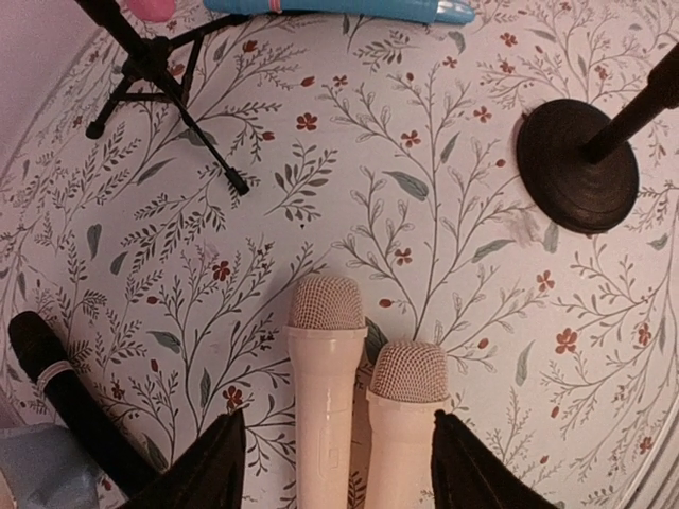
**Check whether the black microphone seen at x=64, y=393 lies right of the TCP. (Y/N)**
N.

**What depth does the camera see the black microphone seen at x=64, y=393 at?**
0.214 m.

